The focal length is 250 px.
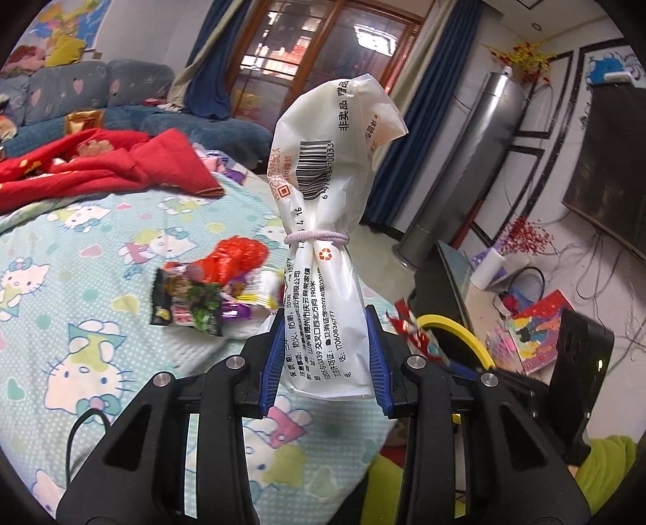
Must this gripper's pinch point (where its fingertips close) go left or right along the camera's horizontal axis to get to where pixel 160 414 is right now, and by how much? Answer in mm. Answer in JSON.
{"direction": "left", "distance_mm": 44}

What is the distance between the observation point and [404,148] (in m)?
1.792

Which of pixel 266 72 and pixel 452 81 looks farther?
pixel 266 72

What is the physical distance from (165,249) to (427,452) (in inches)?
14.25

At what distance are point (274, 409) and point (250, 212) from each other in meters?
0.372

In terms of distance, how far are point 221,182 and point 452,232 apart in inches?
71.45

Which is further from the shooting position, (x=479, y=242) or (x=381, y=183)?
(x=381, y=183)

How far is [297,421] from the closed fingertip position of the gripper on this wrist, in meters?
0.133

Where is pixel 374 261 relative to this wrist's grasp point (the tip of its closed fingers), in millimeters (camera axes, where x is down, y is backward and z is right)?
(-5, -1671, 380)

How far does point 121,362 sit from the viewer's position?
15.7cm

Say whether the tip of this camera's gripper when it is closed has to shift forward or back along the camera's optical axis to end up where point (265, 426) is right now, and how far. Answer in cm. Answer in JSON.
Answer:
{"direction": "forward", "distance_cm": 4.4}

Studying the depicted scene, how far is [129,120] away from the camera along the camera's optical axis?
1.341 m

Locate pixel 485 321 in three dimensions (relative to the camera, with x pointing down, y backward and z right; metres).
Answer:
(0.244, -0.773, 0.618)

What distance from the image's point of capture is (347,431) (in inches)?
7.81

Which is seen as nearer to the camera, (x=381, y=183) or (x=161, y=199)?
(x=161, y=199)

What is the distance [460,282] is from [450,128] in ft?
5.015

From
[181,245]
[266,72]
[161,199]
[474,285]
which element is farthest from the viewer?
[266,72]

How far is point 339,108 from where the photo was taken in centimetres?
8.9

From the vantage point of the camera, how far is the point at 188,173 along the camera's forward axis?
424 millimetres

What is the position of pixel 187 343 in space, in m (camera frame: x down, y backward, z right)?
(0.075, -0.185, -0.119)

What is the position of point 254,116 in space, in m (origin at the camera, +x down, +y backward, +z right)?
(-1.500, -2.287, -0.727)

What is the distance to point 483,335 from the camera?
68.8 centimetres

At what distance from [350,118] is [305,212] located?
4.5 cm

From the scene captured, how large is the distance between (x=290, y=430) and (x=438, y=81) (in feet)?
7.358

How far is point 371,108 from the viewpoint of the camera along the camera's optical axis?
9.7 cm

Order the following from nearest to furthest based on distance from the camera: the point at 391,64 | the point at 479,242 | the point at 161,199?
the point at 161,199
the point at 479,242
the point at 391,64

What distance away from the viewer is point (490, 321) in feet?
2.603
